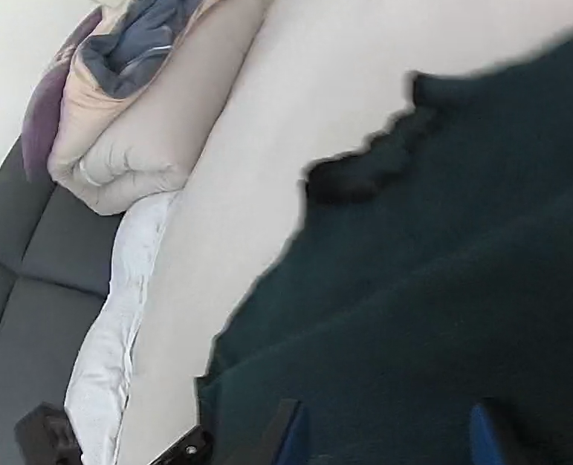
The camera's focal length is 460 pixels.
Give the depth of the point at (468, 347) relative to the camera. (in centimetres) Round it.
Approximately 12cm
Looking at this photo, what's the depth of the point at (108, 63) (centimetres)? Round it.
Approximately 109cm
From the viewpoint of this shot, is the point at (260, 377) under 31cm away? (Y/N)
Y
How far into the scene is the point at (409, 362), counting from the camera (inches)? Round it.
Approximately 6in
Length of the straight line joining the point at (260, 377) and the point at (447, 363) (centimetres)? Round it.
Approximately 13cm
